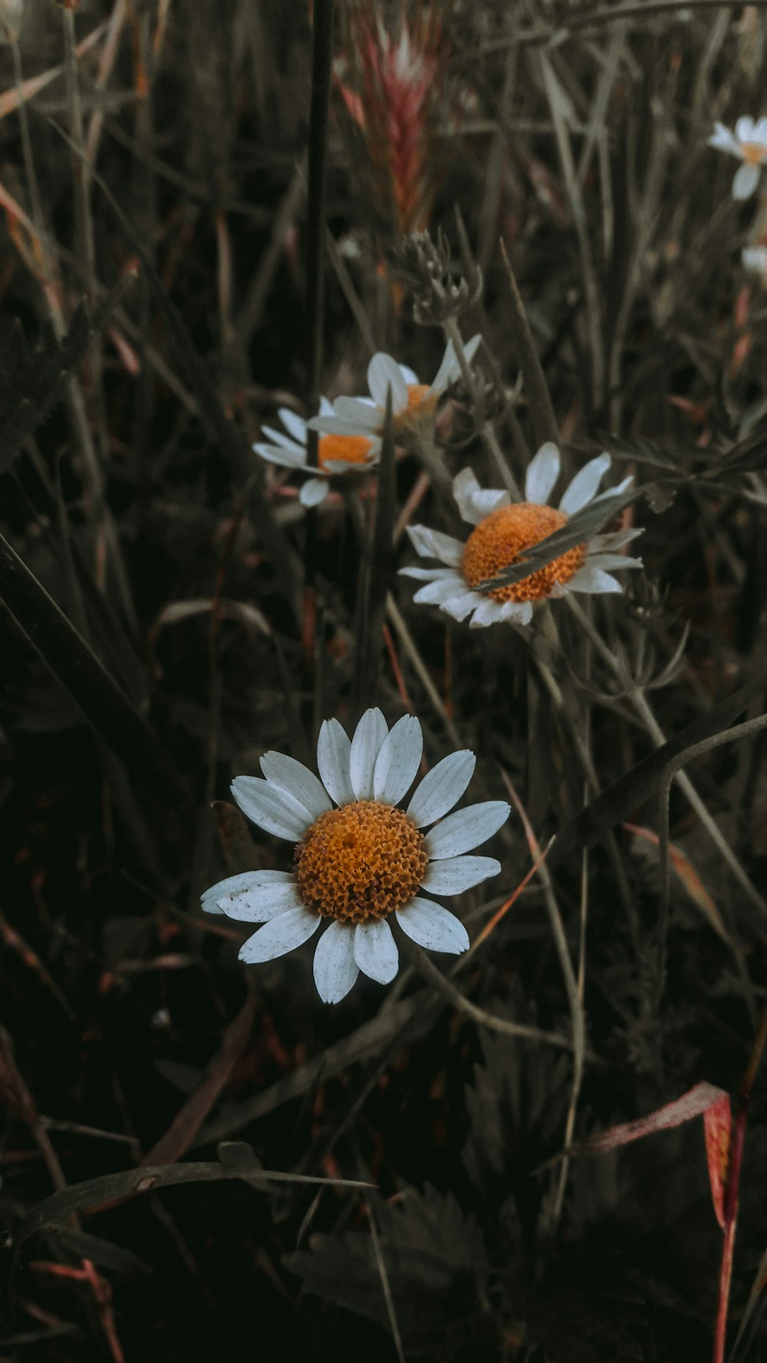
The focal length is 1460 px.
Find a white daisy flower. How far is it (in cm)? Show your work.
Pixel: (360, 852)
Endpoints: (257, 961), (464, 751)
Size in pixels = √((464 - 257)² + (961 - 751)²) = 295 px
True size ≈ 3.1 cm
Depth = focal length × true size / size in pixels = 1460 × 3.1 / 295 = 15.3 cm
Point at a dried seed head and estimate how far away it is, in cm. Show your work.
Pixel: (434, 278)
Endpoints: (408, 238), (457, 315)
Size in pixels = √((457 - 408)² + (315 - 238)²) = 91 px
True size ≈ 1.0 cm
Depth = focal length × true size / size in pixels = 1460 × 1.0 / 91 = 16.0 cm
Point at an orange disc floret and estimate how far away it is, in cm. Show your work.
Pixel: (360, 862)
Endpoints: (299, 889), (422, 835)
Size in pixels = √((422 - 299)² + (889 - 835)²) = 134 px
True size ≈ 1.4 cm
Depth = focal length × true size / size in pixels = 1460 × 1.4 / 134 = 15.3 cm
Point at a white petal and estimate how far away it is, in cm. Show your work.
Pixel: (465, 829)
Endpoints: (425, 851), (509, 804)
Size in pixels = √((509 - 425)² + (851 - 804)²) = 96 px
True size ≈ 1.0 cm
Depth = focal length × true size / size in pixels = 1460 × 1.0 / 96 = 15.2 cm
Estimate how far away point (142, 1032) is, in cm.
20.2
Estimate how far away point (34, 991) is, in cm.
20.3
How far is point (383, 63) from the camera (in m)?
0.206
